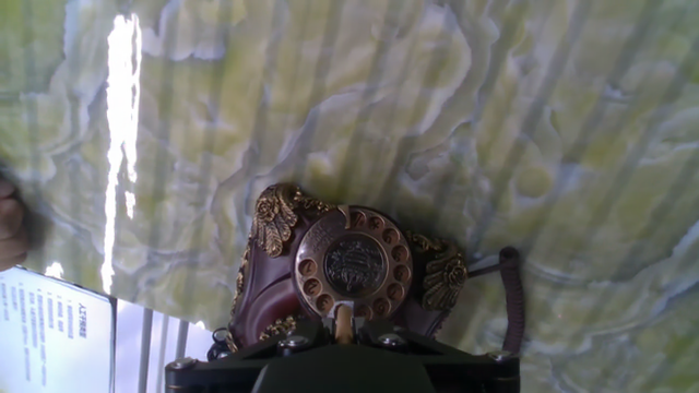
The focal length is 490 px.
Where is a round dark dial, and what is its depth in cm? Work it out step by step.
Position in the image: (352, 263)
Edge pixels: (327, 278), (382, 253)
Span in pixels = √((382 - 327)² + (278 - 253)²) = 60 px
Actual span ≈ 4.2 cm
Depth = focal length · actual span / span in pixels = 490 · 4.2 / 60 = 34.3 cm
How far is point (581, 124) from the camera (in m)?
0.36
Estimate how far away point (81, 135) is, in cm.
43.3
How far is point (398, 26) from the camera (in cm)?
34.9
